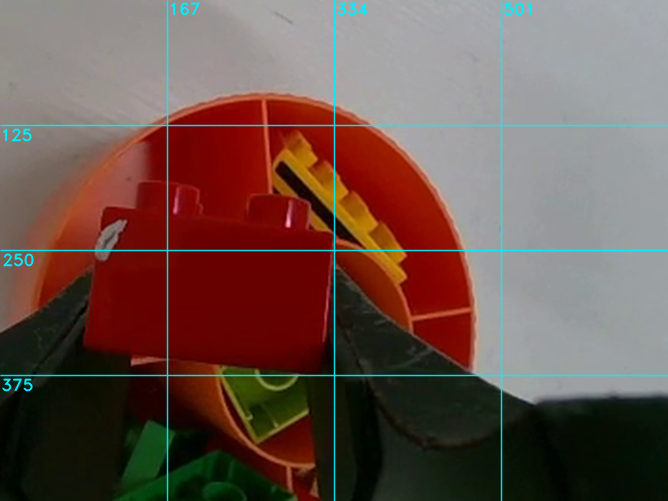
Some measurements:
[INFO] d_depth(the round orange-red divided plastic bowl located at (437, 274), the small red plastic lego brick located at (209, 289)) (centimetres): 16.2
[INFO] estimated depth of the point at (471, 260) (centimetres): 38.3
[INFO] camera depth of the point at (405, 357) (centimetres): 9.4
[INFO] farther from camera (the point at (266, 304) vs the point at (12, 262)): point at (12, 262)
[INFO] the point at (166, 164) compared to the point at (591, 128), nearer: point at (166, 164)
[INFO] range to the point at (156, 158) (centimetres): 22.4
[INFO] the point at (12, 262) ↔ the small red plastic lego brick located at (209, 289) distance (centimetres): 19.5
